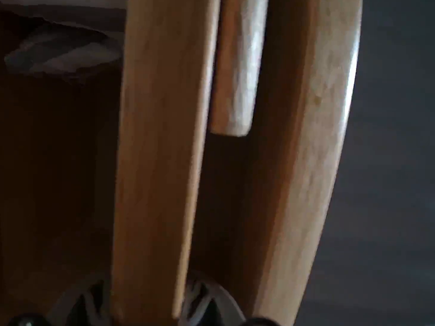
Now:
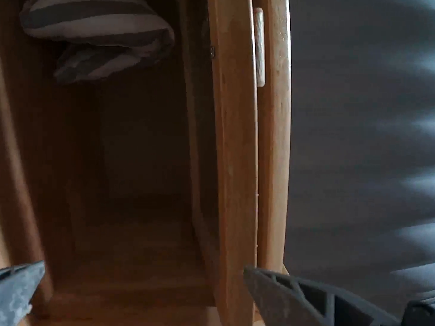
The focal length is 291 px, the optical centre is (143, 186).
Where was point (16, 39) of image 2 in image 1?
out of view
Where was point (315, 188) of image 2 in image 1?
[350, 262]
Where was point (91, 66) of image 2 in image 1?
[47, 53]
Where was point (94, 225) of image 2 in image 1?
[48, 259]
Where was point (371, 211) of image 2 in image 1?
[404, 301]
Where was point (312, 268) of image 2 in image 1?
out of view
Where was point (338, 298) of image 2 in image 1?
on the gripper
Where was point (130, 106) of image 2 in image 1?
hidden
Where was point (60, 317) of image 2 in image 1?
out of view
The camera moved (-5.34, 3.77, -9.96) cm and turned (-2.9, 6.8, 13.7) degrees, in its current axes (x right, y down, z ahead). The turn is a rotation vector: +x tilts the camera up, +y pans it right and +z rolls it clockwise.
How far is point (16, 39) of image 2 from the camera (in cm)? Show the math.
Match in image 1: out of view, so can't triangulate
Estimated depth ≈ 22.8 cm
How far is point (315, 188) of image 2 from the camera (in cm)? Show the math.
Match in image 1: (350, 262)
Lens distortion: too large to triangulate
Estimated depth ≈ 103.2 cm
